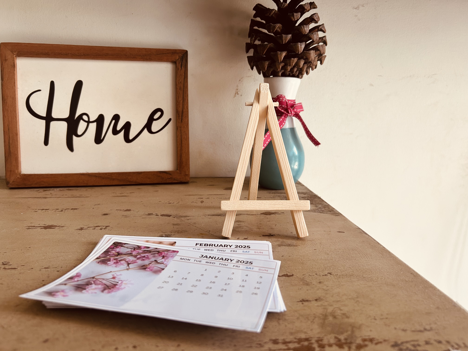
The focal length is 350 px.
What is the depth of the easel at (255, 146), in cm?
32.9
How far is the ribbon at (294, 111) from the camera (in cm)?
44.1
